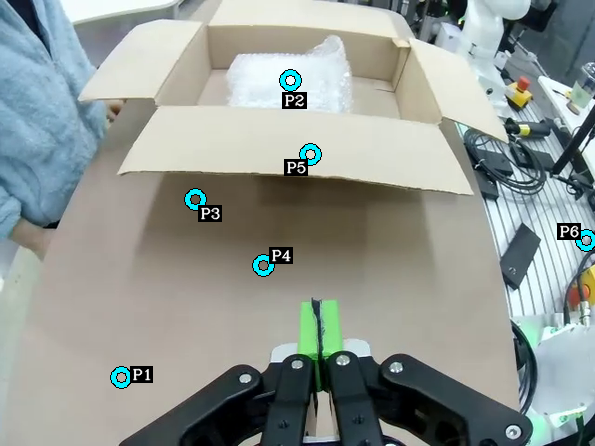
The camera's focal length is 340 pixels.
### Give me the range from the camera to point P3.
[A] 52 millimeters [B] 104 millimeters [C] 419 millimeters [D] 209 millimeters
C

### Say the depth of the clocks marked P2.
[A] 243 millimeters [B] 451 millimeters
B

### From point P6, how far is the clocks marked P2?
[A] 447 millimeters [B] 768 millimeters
B

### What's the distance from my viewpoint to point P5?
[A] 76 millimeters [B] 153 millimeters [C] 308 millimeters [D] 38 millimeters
C

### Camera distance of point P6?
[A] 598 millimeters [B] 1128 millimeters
A

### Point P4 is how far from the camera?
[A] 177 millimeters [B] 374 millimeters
B

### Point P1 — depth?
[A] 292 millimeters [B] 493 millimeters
A

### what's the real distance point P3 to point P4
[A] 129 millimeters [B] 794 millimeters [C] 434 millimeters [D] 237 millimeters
A

